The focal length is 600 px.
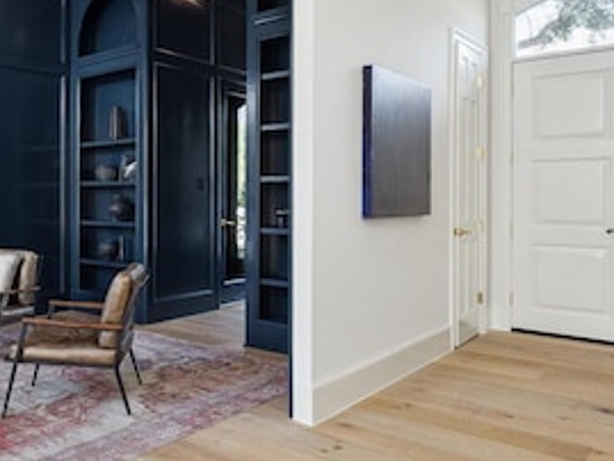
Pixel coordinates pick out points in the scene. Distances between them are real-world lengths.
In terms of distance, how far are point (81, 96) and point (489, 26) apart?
3.96m

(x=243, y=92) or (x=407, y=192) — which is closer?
(x=407, y=192)

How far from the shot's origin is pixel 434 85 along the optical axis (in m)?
4.54

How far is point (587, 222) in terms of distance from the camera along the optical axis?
17.3 ft

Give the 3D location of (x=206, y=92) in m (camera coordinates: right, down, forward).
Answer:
(-1.08, -1.45, 6.18)

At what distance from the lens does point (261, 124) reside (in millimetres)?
4617

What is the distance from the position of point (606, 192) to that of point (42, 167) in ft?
16.4

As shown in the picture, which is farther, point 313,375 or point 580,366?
point 580,366

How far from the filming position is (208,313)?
242 inches

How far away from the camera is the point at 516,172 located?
5527 mm

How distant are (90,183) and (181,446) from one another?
3.66 meters

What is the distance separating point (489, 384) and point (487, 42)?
10.1 ft

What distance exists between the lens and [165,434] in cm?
299

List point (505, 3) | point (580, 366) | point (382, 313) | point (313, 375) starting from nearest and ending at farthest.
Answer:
point (313, 375) → point (382, 313) → point (580, 366) → point (505, 3)

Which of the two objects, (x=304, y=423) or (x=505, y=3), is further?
(x=505, y=3)

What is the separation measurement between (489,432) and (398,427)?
1.48ft

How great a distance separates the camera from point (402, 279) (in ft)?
13.5

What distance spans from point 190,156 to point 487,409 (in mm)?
3698

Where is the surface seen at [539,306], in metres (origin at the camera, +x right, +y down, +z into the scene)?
(1.94, 0.64, 5.49)

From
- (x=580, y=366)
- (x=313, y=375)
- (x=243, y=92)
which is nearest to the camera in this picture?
(x=313, y=375)

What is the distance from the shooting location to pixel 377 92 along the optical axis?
355 cm

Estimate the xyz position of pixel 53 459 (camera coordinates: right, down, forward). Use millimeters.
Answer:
(-1151, 1028, 2638)

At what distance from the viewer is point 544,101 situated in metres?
5.39
